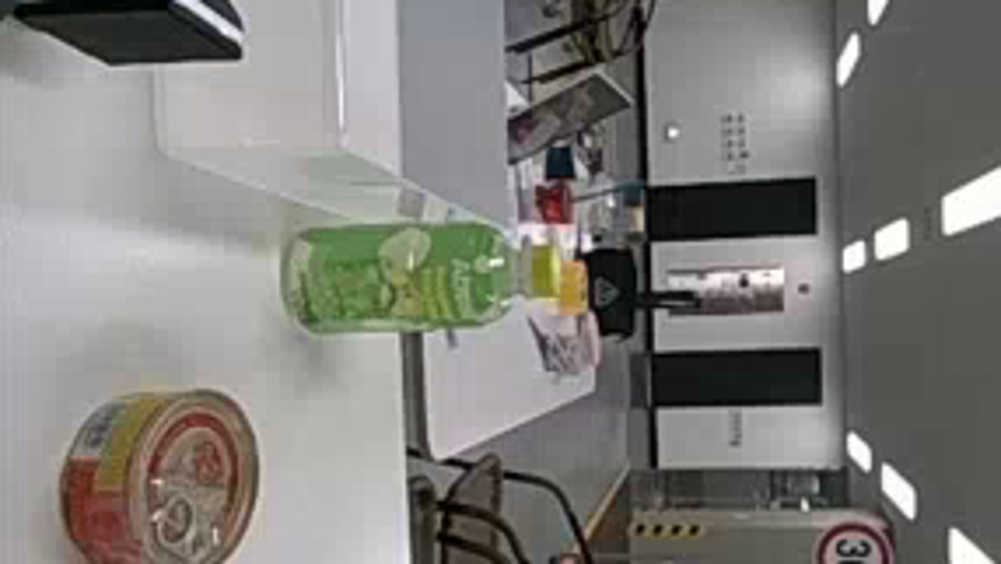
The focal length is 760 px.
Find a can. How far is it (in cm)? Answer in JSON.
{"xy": [162, 460], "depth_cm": 29.0}
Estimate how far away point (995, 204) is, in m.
4.11
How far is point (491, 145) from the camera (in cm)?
57.6
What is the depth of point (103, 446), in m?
0.28
